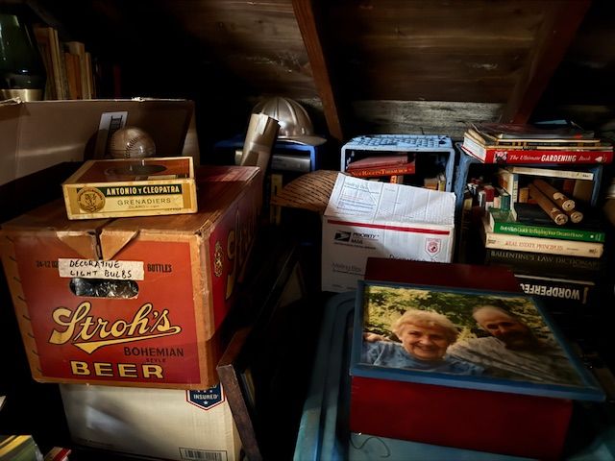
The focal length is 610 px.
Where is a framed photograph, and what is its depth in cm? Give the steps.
Position in the image: (464, 341)
Edge pixels: (355, 320), (599, 385)
Size in the image = sqrt((599 - 355)**2 + (385 - 320)**2) = 253 px
Actual size ~ 30.0 cm
Distance = focal length * actual size / size in the image = 610 * 30.0 / 253 = 72.3 cm
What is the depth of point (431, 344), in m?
0.717
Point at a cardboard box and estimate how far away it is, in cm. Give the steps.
Position in the image: (131, 188)
Edge pixels: (64, 193), (194, 183)
Size in the image = sqrt((194 - 64)**2 + (193 - 183)**2) = 130 px
Actual size ~ 17.3 cm
Distance = focal length * actual size / size in the image = 610 * 17.3 / 130 = 81.2 cm
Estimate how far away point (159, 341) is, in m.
0.808
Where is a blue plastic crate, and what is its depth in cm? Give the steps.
Position in the image: (402, 146)
Edge pixels: (342, 146), (455, 153)
Size in the image = sqrt((455 - 342)**2 + (153 - 146)**2) = 113 px
Actual size ~ 27.3 cm
Distance = focal length * actual size / size in the image = 610 * 27.3 / 113 = 147.4 cm
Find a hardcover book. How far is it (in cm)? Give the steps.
Position in the image: (536, 154)
Edge pixels: (461, 148), (611, 157)
Size in the image = sqrt((611 - 461)**2 + (157 - 148)**2) = 150 px
Actual size ~ 31.2 cm
Distance = focal length * actual size / size in the image = 610 * 31.2 / 150 = 126.9 cm
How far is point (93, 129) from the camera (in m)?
0.957
